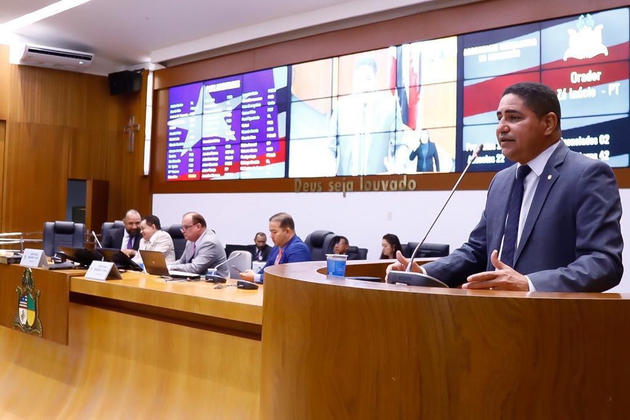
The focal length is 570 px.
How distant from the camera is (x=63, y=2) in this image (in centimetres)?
876

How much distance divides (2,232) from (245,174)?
4.79 metres

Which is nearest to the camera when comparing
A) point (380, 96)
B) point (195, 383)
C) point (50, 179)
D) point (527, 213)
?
point (527, 213)

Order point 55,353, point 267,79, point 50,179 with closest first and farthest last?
point 55,353 → point 267,79 → point 50,179

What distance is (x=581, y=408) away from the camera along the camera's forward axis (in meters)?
1.13

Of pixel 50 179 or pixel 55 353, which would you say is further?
pixel 50 179

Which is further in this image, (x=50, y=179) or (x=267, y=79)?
(x=50, y=179)

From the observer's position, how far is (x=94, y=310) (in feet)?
9.80

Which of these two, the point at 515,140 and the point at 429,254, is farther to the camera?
the point at 429,254

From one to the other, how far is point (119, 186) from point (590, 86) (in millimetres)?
8842

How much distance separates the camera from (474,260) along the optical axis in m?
1.94

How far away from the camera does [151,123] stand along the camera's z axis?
10734 millimetres

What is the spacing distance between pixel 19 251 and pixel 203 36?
247 inches

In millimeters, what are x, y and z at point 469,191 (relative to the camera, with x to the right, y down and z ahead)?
(1825, -218, 6715)

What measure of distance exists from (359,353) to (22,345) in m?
2.91

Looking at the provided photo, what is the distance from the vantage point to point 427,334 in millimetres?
1231

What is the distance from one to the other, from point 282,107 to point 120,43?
3806 mm

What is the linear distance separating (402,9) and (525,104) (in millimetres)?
6167

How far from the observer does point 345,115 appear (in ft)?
25.6

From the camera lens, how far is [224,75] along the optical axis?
9.42 m

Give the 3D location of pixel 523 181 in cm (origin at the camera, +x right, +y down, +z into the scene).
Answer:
(66, -9, 180)

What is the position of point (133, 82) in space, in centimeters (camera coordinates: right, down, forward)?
(-351, -248, 1104)

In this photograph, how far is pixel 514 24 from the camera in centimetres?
647
